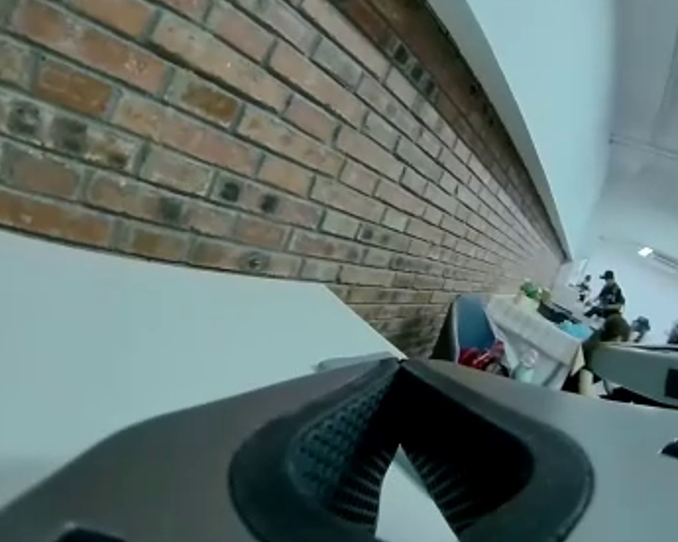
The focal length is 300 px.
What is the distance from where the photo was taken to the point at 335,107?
0.528m

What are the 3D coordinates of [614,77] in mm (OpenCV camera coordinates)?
(2256, -1558, 1474)

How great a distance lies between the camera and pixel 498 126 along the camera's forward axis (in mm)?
928

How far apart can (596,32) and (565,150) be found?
0.705m

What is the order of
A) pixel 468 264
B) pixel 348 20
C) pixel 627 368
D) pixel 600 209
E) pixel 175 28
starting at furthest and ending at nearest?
1. pixel 600 209
2. pixel 468 264
3. pixel 348 20
4. pixel 175 28
5. pixel 627 368

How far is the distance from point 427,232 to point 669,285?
18.816 feet

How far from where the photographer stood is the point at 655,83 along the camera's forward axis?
1451 millimetres

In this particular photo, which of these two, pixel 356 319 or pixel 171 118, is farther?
pixel 356 319

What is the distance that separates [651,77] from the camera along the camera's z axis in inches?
56.28

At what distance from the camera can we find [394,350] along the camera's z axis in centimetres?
56.3

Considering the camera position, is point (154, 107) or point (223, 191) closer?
point (154, 107)

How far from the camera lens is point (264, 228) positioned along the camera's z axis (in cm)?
57.6

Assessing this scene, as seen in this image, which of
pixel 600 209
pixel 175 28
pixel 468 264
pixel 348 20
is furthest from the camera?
pixel 600 209

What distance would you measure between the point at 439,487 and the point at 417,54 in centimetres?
76.7

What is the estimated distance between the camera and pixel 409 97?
622 mm

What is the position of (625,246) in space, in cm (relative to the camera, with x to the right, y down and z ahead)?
(471.0, -21.6, 355.8)

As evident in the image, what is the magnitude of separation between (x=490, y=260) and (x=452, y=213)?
0.654 metres

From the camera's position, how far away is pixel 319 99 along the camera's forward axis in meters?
0.503

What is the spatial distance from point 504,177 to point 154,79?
1304 mm

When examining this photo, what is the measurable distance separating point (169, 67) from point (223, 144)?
0.468 ft

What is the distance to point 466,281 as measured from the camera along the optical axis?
1.370 m

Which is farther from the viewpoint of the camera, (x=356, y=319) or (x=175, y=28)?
(x=356, y=319)

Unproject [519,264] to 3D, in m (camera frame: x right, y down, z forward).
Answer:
(1.345, -0.016, 1.978)
